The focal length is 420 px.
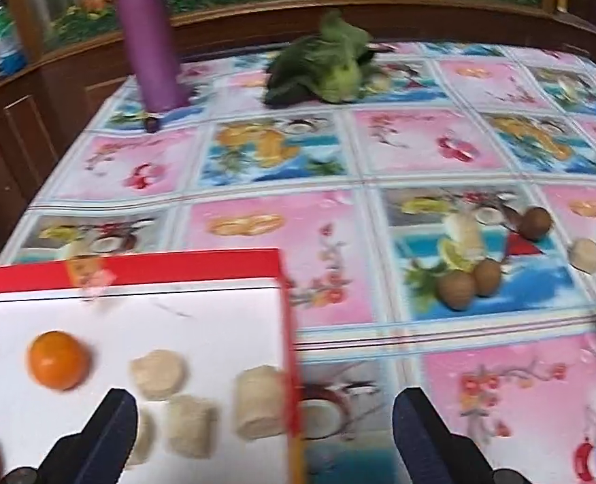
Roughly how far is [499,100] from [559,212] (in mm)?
228

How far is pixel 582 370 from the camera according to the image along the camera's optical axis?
0.624 ft

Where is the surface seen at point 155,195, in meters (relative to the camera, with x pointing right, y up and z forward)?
(-0.121, 0.042, 0.343)

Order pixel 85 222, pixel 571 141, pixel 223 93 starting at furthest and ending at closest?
pixel 223 93 → pixel 571 141 → pixel 85 222

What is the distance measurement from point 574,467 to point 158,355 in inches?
8.63

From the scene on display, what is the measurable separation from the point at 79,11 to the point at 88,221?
1.217 metres

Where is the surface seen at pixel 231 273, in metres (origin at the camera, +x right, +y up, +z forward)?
(-0.039, -0.018, 0.244)

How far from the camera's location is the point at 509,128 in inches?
15.71

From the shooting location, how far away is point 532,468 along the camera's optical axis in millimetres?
155

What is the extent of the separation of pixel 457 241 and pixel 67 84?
138.3 cm

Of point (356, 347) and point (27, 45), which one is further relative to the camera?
point (27, 45)

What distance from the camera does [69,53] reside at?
1.114m

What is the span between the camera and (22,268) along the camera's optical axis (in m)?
0.230

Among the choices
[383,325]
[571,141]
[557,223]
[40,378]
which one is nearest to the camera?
[40,378]

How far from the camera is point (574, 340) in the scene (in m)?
0.205

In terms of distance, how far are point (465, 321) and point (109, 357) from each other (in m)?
0.204

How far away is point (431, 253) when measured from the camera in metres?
0.268

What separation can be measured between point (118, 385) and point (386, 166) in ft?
0.876

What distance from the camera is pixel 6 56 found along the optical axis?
1.046 meters

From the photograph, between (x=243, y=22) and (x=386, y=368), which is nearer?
(x=386, y=368)

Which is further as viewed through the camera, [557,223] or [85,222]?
[85,222]

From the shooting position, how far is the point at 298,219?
0.301 metres

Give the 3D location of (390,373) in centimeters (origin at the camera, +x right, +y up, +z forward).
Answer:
(4.8, -6.6, 20.4)
